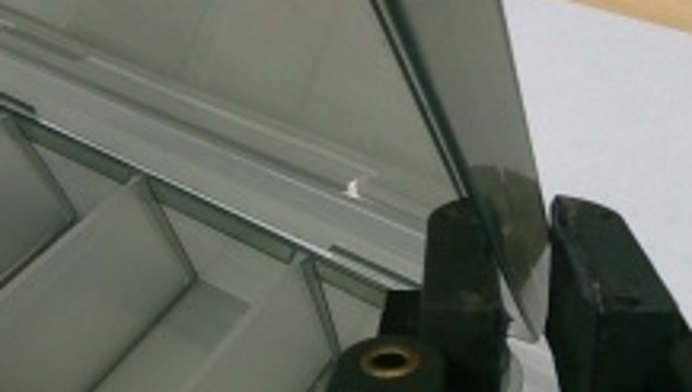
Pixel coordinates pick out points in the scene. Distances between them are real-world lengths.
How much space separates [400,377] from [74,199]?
0.170 m

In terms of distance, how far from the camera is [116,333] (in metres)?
0.182

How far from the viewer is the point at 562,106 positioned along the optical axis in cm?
22.6

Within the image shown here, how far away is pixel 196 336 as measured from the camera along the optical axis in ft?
0.616

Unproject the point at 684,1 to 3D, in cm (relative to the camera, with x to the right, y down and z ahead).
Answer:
(15.1, -8.8, 29.2)

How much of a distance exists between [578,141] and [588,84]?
29 millimetres

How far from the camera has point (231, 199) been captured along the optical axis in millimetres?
158

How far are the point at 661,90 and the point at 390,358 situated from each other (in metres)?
0.194

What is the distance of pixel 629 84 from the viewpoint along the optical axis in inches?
8.96

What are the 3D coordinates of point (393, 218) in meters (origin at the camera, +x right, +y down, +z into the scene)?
(0.010, 0.004, 0.138)

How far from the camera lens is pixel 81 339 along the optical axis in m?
0.173

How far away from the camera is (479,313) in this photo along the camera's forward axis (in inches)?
2.80

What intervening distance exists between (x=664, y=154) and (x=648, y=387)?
15.7cm

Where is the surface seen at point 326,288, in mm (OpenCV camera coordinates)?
(-3, 20, 148)

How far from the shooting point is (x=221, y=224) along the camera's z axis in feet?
0.535

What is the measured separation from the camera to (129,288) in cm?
18.0

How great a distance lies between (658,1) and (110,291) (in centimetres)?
25.4

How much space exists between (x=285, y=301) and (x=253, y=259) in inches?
0.87
